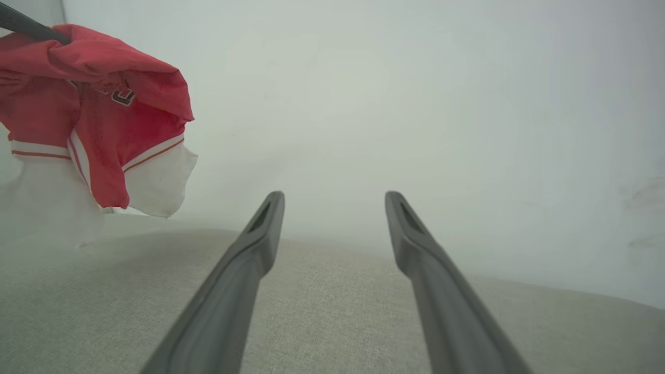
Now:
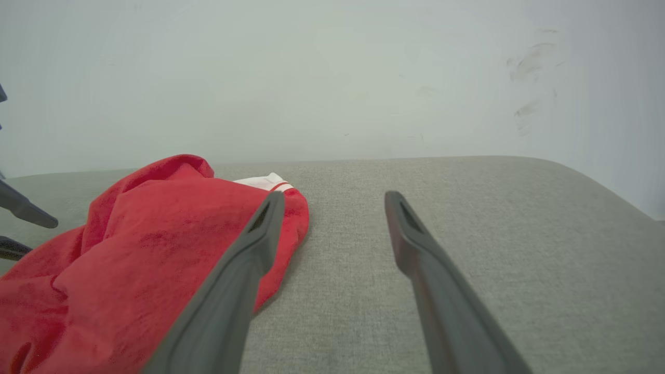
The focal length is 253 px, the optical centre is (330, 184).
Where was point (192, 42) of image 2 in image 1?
[303, 130]
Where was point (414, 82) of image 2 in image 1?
[512, 194]
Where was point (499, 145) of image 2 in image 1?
[604, 274]
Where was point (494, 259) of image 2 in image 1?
out of view
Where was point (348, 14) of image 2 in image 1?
[451, 126]
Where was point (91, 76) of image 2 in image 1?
[213, 142]
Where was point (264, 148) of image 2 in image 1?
[343, 229]
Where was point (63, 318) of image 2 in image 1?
out of view
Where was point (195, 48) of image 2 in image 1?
[305, 135]
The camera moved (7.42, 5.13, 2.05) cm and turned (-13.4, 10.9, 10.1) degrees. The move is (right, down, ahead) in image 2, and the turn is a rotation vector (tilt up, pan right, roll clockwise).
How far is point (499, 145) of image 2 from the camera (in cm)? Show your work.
Same point in image 1: (604, 274)
Lens distortion: too large to triangulate
Estimated depth ~ 54.1 cm
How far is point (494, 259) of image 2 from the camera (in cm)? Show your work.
Same point in image 1: out of view, so can't triangulate
Estimated depth ~ 20.6 cm
